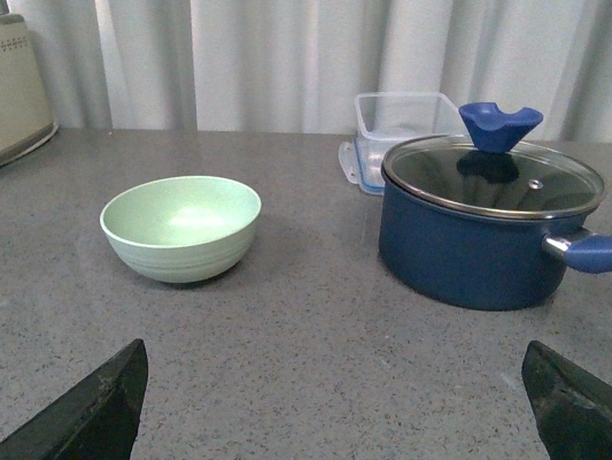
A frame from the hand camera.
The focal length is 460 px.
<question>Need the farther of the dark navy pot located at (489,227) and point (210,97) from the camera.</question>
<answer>Point (210,97)</answer>
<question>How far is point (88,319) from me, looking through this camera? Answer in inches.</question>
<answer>13.6 inches</answer>
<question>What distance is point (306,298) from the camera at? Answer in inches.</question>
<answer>14.8 inches</answer>
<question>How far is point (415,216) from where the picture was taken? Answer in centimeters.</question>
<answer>35.5 centimeters</answer>
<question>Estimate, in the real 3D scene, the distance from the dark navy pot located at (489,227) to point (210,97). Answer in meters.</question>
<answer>0.560 meters</answer>
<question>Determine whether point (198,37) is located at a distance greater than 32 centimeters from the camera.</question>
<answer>Yes</answer>
